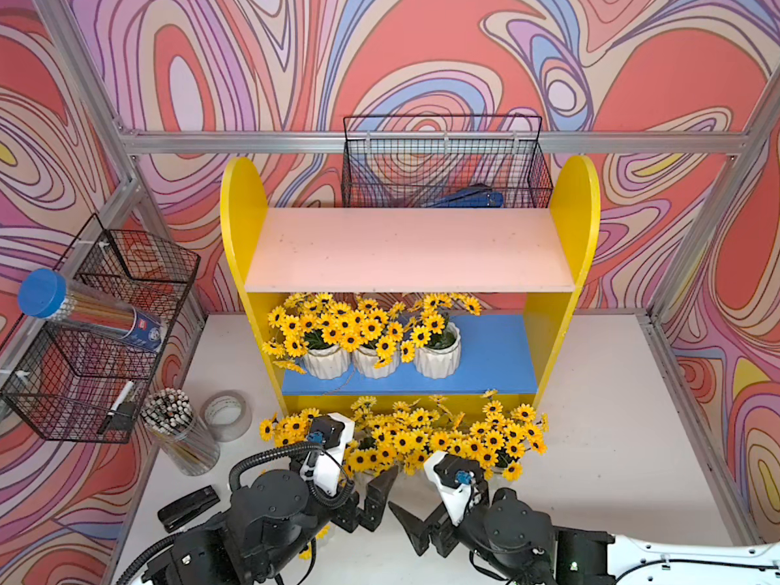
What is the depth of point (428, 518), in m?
0.61
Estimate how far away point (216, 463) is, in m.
0.96
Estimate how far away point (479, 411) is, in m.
0.86
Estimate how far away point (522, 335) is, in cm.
98.4
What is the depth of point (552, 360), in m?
0.83
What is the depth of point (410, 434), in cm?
82.7
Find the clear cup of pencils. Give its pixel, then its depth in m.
(167, 414), 0.815 m
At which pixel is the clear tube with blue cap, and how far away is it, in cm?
(147, 329), 77.0 cm
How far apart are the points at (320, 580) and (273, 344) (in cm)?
42.4
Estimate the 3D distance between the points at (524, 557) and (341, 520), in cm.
21.9
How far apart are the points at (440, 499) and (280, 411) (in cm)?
46.1
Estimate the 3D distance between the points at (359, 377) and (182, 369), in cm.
51.4
